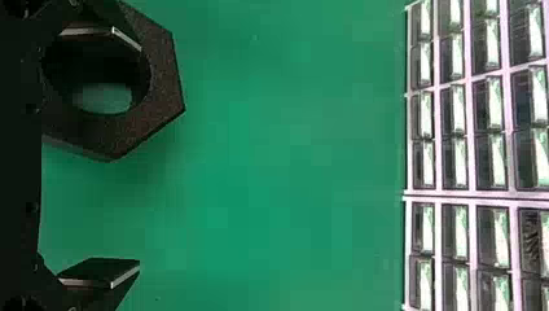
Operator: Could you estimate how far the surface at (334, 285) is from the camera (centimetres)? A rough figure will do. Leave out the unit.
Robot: 33
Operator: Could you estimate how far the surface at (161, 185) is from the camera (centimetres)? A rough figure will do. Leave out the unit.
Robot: 23
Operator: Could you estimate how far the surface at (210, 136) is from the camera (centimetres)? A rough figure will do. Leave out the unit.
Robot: 26
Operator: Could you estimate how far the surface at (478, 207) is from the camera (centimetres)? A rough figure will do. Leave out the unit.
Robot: 36
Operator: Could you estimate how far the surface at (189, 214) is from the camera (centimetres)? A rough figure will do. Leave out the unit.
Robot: 24
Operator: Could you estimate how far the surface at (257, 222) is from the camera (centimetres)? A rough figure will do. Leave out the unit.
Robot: 28
